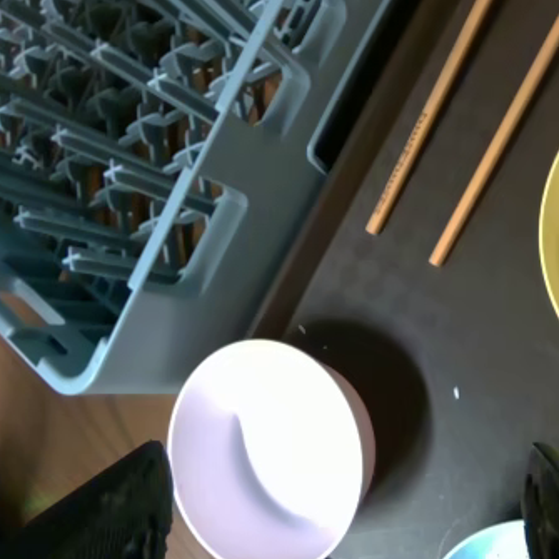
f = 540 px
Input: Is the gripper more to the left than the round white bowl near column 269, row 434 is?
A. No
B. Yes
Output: A. No
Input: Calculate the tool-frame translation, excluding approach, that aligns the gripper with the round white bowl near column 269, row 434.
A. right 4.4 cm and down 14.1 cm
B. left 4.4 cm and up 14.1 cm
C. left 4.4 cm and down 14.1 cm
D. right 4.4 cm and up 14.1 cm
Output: C. left 4.4 cm and down 14.1 cm
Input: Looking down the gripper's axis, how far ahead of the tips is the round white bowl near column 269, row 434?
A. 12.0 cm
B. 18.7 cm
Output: B. 18.7 cm
